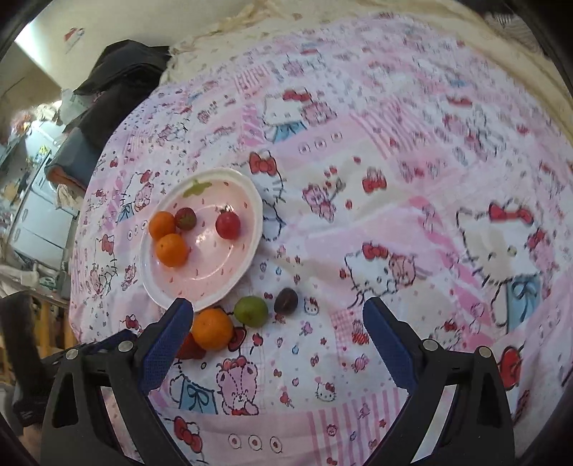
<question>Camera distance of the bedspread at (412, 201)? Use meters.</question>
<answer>The depth is 0.188 m.</answer>
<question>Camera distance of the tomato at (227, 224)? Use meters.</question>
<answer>The depth is 0.252 m.</answer>
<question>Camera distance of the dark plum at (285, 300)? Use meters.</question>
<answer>The depth is 0.196 m.</answer>
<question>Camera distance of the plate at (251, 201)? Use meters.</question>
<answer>The depth is 0.259 m.</answer>
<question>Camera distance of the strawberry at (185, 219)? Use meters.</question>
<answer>The depth is 0.279 m.</answer>
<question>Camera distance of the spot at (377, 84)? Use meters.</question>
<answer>The depth is 0.261 m.</answer>
